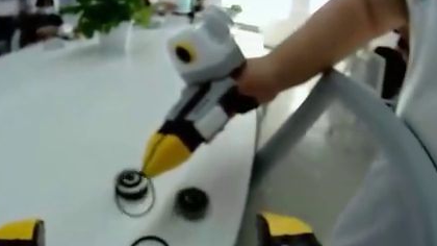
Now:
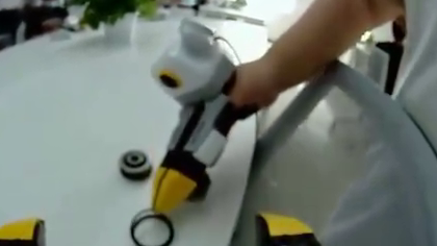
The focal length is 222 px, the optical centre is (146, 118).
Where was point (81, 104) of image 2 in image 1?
[76, 117]
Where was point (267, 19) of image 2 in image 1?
[262, 25]
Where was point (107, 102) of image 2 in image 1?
[102, 115]
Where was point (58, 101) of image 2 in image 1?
[52, 113]
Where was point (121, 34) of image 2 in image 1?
[115, 44]
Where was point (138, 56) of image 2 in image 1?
[134, 66]
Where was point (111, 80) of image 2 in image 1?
[106, 91]
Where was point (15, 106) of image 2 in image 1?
[8, 118]
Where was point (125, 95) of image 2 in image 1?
[120, 107]
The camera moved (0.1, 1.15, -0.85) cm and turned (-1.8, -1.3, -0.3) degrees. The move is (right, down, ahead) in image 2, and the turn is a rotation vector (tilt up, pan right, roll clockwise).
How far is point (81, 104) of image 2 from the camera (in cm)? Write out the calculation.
Match in image 1: (76, 117)
Lens distortion: small
With the camera's turn undone = (76, 117) rotated by (1.8, 1.3, 0.3) degrees = (81, 110)
Parallax in y = 110 - 104 = 6 px, too small to triangulate
Depth ≈ 45.0 cm
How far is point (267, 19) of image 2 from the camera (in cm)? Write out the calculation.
Match in image 1: (262, 25)
Lens distortion: too large to triangulate
Depth ≈ 407.1 cm
